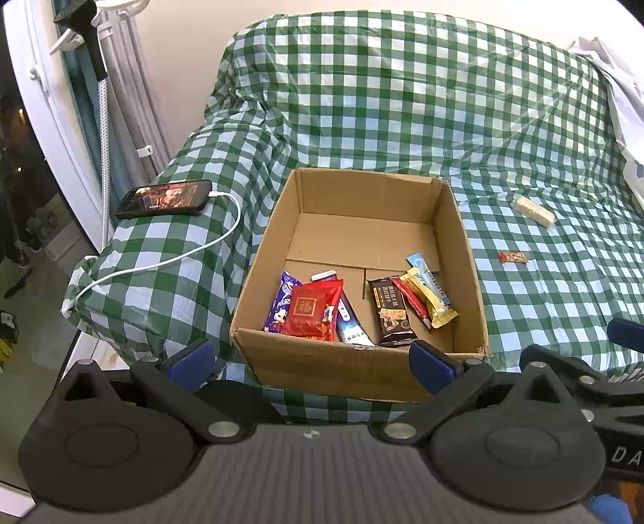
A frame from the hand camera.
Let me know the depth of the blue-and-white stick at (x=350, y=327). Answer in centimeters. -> It's roughly 39.8 centimeters from the lens.
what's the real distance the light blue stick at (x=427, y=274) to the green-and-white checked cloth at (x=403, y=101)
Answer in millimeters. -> Close to 492 millimeters.
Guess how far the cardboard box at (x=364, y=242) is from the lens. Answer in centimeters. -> About 52.8 centimeters.
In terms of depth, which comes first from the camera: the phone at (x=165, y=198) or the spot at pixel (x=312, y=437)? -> The spot at pixel (x=312, y=437), I think.
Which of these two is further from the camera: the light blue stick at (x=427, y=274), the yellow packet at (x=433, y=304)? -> I'd go with the light blue stick.
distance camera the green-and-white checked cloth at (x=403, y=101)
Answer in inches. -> Looks like 26.1 inches.
